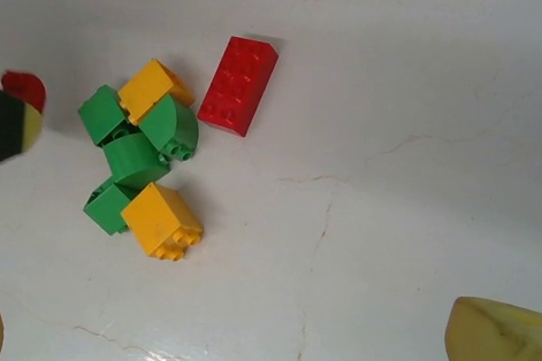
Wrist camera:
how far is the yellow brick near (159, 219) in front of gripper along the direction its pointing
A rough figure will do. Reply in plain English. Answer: The along-axis distance from the fingertips to the yellow brick near (159, 219) works out to 0.17 m.
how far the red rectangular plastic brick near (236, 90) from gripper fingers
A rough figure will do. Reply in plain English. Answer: Distance from the fingertips to the red rectangular plastic brick near (236, 90): 0.22 m.
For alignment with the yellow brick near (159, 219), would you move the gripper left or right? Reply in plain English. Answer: To bring the tool in line with the yellow brick near (159, 219), nudge it left.
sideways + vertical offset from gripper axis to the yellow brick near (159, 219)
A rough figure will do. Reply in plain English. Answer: To center the yellow brick near (159, 219) on the tool axis, the gripper moves 0.04 m to the left and 0.09 m down.
